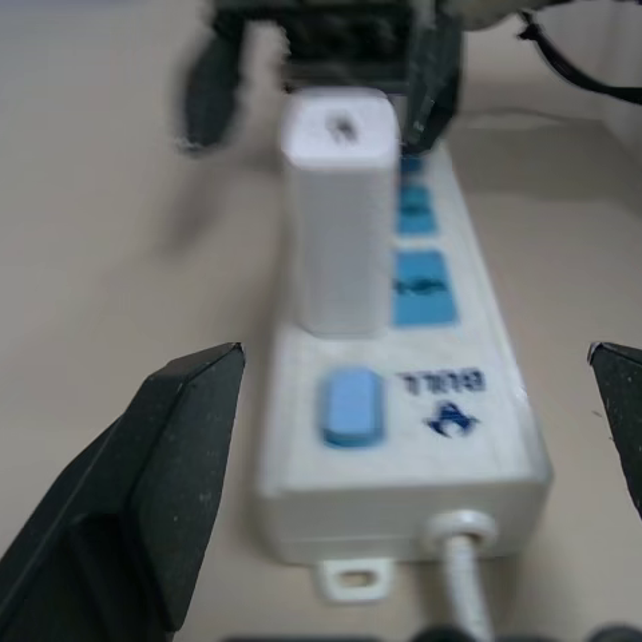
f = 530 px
the small blue switch breadth	14 mm.
